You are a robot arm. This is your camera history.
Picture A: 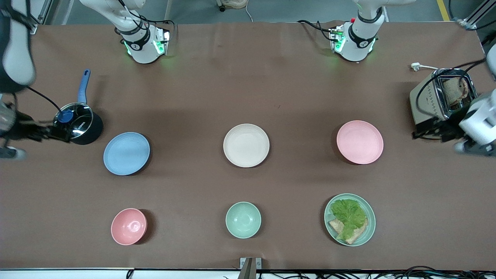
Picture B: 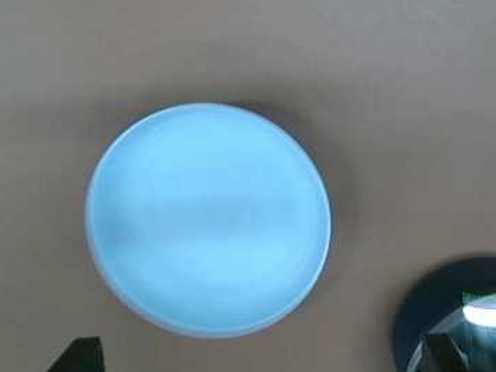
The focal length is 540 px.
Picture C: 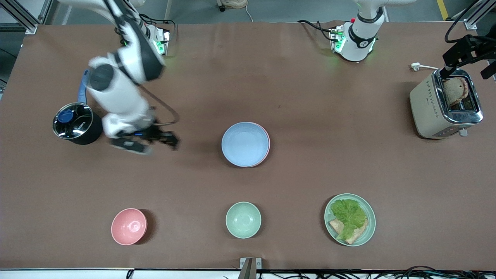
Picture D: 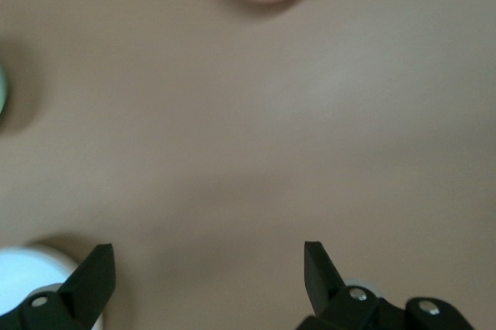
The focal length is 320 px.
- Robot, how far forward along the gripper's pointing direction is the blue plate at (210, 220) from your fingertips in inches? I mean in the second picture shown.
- 10.9 inches
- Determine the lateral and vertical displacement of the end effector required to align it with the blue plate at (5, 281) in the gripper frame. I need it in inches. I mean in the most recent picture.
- 10.4 inches left, then 5.9 inches down
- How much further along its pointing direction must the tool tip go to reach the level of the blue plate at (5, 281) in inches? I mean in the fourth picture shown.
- 8.4 inches
